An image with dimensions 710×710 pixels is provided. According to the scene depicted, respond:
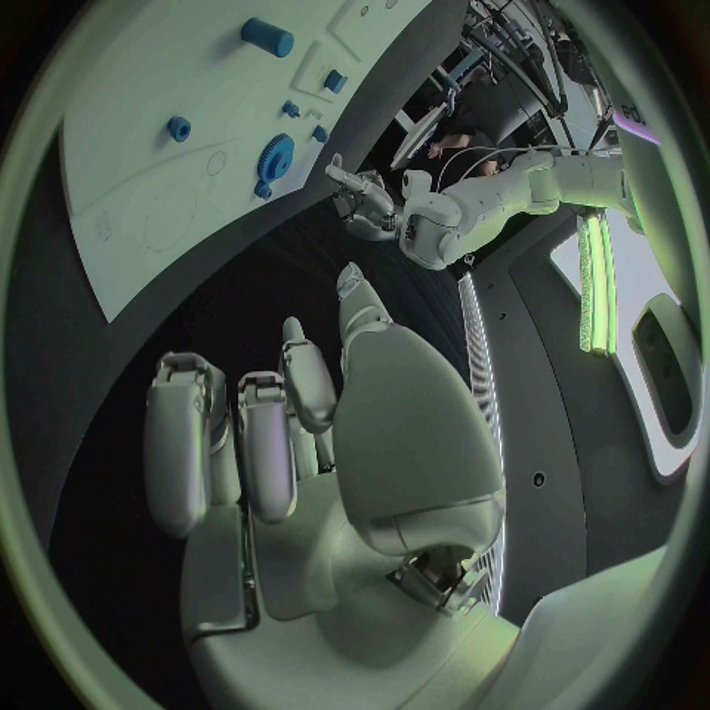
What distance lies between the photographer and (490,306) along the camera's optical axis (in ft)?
6.210

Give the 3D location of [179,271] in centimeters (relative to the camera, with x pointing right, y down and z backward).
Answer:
(-22.0, -8.7, -19.4)

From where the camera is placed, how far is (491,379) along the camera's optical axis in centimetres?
146.8

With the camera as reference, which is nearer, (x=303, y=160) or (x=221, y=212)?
(x=221, y=212)

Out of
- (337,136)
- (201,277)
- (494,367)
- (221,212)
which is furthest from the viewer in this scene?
(494,367)

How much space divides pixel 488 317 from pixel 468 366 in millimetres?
543

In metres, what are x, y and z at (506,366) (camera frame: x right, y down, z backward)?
(1.348, 0.078, -1.398)

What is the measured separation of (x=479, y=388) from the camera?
1522 mm

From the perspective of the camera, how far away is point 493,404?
1.336m

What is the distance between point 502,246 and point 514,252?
1.008 feet

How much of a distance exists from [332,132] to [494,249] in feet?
9.892

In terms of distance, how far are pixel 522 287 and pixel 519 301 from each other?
0.547 ft

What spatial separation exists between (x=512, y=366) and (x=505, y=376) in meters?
0.099

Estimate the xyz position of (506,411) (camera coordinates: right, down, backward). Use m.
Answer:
(1.194, 0.348, -1.214)

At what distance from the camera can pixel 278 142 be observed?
0.601 feet

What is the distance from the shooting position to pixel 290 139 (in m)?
0.196

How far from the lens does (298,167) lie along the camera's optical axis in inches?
11.30

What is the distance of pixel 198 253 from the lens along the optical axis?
215 mm

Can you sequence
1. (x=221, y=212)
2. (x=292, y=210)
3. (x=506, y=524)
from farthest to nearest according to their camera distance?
1. (x=506, y=524)
2. (x=292, y=210)
3. (x=221, y=212)

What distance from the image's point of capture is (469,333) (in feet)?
6.464

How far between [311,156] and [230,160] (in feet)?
0.654

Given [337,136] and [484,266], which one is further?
[484,266]
